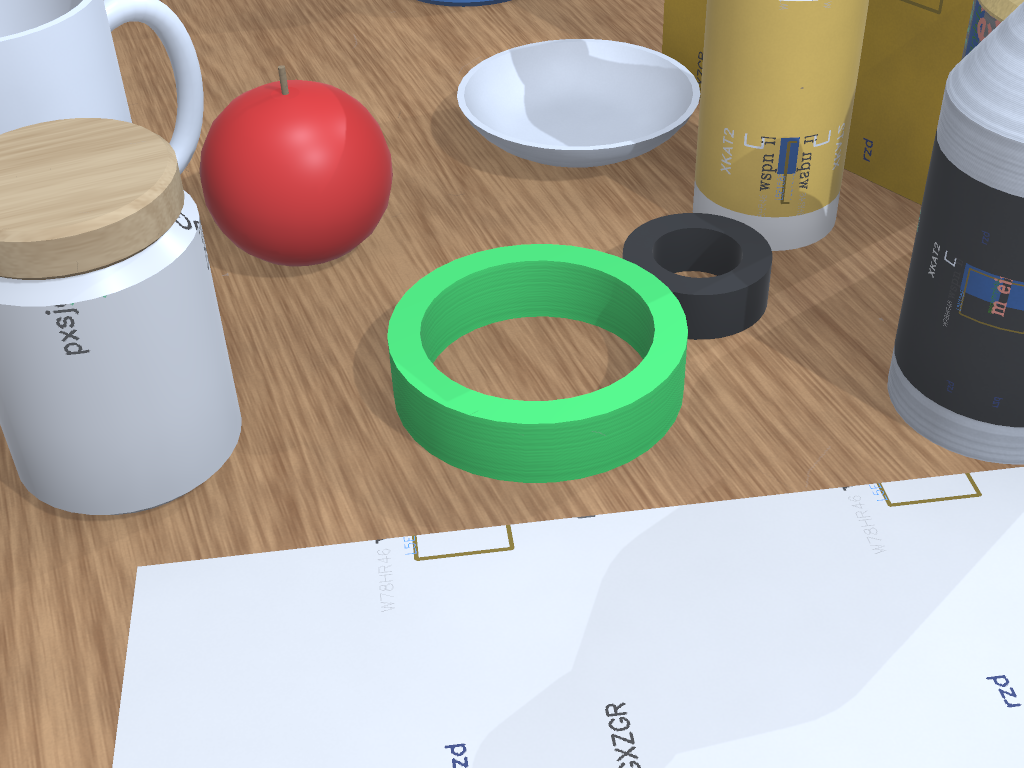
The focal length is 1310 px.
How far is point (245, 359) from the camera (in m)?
0.454
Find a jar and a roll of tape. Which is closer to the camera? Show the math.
Jar: pixel (107, 321), depth ~ 34.7 cm
Roll of tape: pixel (538, 427), depth ~ 38.7 cm
Comparison: 34.7 < 38.7
Closer to the camera: jar
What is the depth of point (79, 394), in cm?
35.9
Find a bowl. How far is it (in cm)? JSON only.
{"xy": [578, 101], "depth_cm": 58.8}
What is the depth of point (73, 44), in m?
0.412
